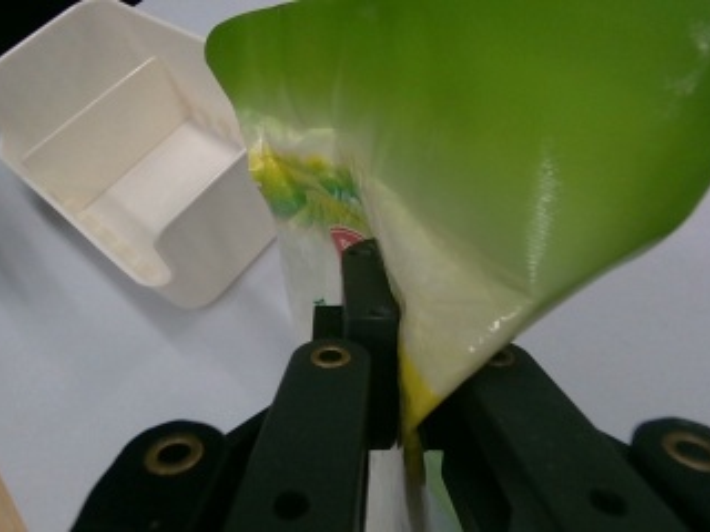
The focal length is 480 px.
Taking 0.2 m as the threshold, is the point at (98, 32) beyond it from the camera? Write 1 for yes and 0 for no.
1
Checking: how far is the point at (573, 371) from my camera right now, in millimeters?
Maybe 254 mm.
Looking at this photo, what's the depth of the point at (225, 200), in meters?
Roughly 0.264 m from the viewpoint.
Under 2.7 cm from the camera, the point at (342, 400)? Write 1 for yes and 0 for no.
0
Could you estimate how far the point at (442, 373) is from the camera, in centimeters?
7.4 cm, roughly.
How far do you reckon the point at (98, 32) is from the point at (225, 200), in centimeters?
Roughly 23.9 cm.
